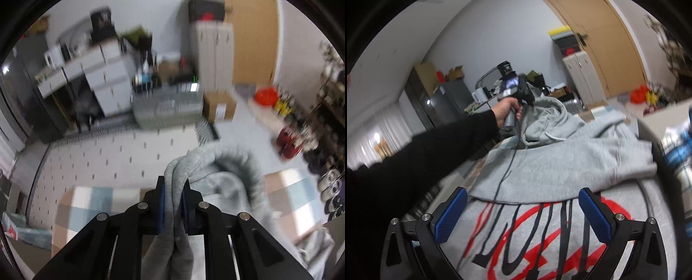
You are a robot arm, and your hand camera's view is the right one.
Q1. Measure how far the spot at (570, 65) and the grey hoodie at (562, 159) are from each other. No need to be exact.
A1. 120 cm

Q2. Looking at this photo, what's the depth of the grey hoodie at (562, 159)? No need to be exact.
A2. 33 cm

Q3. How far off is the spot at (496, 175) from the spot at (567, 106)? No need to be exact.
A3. 99 cm

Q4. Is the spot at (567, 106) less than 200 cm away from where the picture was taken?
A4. yes

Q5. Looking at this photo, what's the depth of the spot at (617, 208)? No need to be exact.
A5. 16 cm

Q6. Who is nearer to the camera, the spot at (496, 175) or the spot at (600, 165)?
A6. the spot at (600, 165)

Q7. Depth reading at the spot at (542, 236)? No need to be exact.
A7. 19 cm

